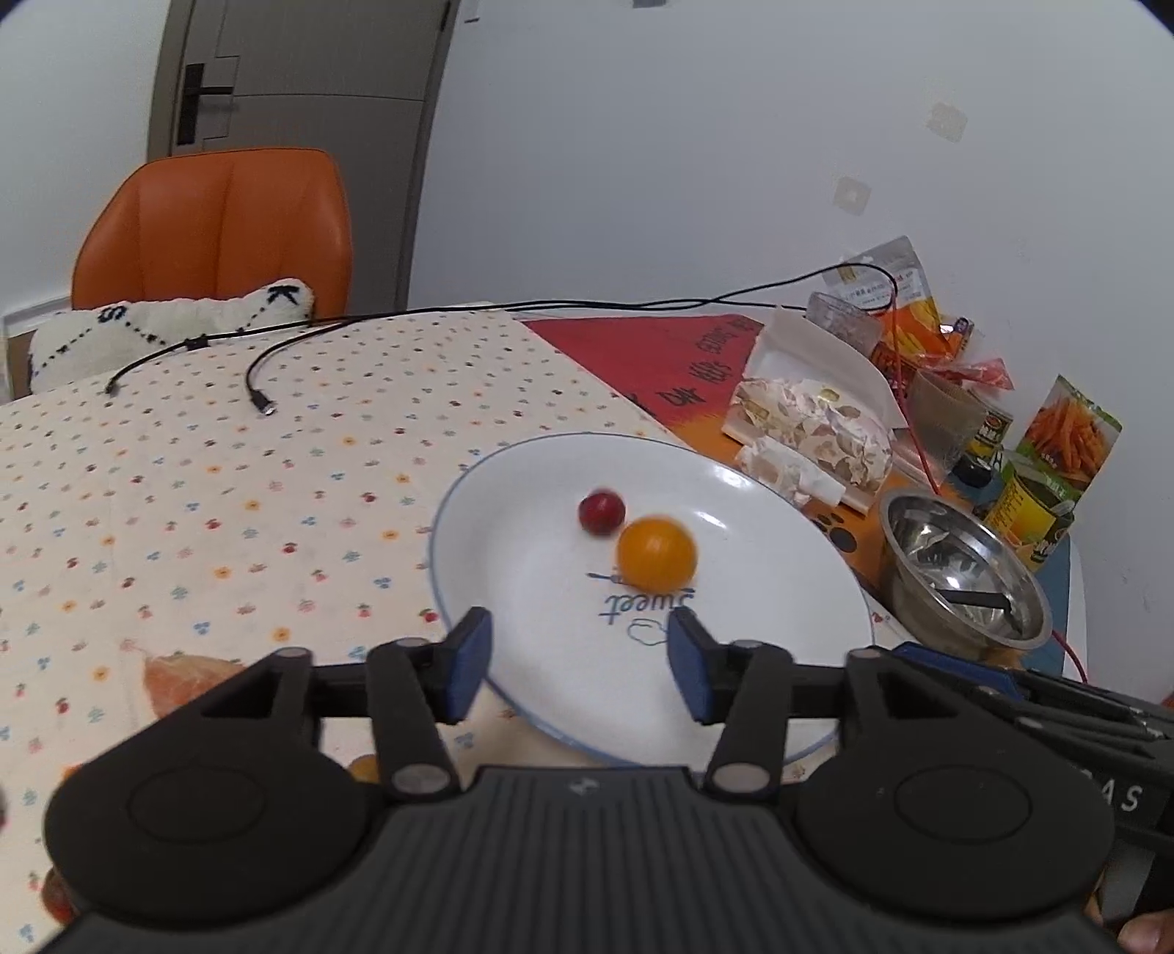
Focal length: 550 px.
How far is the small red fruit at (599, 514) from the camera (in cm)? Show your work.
Physical span ~ 2.5 cm
Edge pixels: (586, 531), (617, 494)
Apparent span = sqrt((617 - 586)**2 + (531 - 494)**2) = 48 px
Depth = focal length * physical span / apparent span = 550 * 2.5 / 48 = 28.6 cm
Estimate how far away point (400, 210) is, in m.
1.52
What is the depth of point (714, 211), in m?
0.84
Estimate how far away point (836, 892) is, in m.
0.04
